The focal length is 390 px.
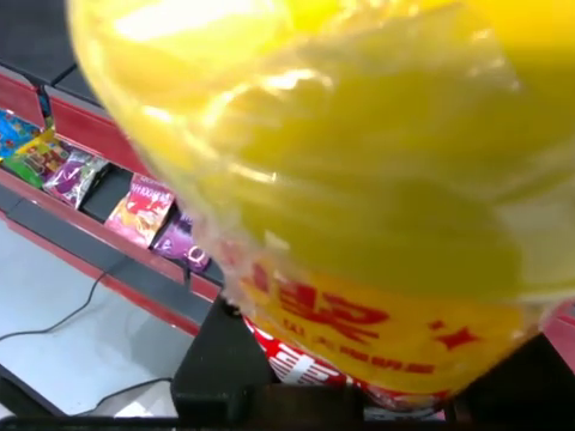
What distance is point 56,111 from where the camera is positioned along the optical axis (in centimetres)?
37.4

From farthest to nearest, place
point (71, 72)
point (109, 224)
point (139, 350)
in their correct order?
point (139, 350) > point (109, 224) > point (71, 72)

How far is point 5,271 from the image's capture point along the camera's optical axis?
53.39 inches

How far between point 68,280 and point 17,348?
0.227 meters

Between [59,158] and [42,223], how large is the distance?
1.716 ft

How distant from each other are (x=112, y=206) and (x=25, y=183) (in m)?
0.200

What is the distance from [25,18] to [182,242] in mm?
402

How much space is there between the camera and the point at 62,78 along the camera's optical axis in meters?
0.377

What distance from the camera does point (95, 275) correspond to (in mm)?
1229

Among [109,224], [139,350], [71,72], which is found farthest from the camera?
[139,350]

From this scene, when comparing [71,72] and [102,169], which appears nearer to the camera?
[71,72]

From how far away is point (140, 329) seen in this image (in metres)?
1.202

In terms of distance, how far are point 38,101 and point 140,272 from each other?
0.857 meters

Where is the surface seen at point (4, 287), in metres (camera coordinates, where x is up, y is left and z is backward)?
(-0.231, 0.895, -1.331)

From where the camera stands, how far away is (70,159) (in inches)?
33.27

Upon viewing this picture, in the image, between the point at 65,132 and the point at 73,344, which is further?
the point at 73,344

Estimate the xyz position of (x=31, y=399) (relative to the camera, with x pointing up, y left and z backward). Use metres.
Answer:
(-0.177, 0.245, -0.401)

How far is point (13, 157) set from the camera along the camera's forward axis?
87.4 centimetres

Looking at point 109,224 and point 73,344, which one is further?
point 73,344

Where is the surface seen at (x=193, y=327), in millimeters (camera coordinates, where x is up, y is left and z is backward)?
(-312, 258, -1118)

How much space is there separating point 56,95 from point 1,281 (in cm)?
124.2

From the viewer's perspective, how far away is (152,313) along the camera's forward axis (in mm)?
1192

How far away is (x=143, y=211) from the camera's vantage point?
2.556 ft
